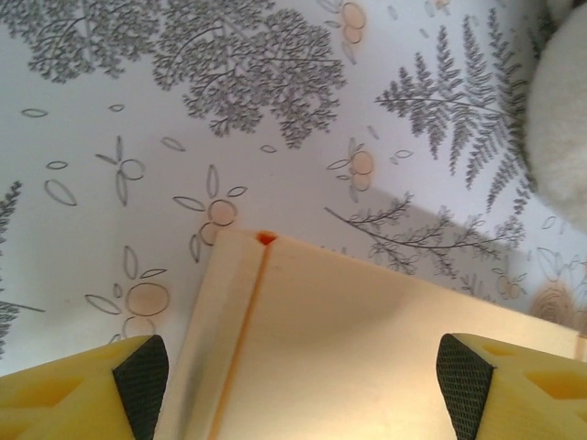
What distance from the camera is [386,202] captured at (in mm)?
153

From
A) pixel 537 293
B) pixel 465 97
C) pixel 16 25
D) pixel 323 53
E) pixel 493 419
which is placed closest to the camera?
pixel 493 419

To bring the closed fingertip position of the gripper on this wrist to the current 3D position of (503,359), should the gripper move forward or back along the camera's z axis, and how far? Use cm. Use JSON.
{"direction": "back", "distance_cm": 2.1}

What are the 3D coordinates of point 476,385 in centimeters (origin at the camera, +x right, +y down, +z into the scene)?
(3.8, 3.5, 7.6)

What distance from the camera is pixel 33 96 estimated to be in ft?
0.333

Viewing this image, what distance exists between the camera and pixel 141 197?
114 millimetres

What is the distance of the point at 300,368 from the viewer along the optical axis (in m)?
0.092

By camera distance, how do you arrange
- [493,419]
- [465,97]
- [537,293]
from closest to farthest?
[493,419] < [465,97] < [537,293]

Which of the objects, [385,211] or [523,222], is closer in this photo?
[385,211]

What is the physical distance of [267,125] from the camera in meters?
0.131

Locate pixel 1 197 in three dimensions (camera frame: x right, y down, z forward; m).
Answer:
(-0.083, -0.006, 0.099)

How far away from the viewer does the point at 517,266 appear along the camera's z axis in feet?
0.622

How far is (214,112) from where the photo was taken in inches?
4.83

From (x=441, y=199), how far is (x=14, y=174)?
162 mm

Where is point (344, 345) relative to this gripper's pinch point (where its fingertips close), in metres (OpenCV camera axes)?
(0.011, -0.001, 0.003)

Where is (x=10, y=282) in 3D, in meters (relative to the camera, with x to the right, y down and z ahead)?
(-0.081, 0.018, 0.100)

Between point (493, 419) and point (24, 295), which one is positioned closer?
point (493, 419)

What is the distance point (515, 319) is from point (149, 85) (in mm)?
149

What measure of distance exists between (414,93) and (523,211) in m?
0.092

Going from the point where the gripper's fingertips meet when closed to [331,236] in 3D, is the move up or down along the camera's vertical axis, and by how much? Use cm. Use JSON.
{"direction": "up", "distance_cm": 2.8}

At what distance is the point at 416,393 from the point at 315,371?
37mm

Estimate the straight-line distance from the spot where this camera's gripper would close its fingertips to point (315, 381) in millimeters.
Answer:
8

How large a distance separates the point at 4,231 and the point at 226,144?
0.228 feet

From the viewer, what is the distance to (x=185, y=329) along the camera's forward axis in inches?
4.73

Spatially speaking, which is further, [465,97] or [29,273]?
[465,97]

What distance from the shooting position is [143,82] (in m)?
0.113

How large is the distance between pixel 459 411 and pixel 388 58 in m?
0.134
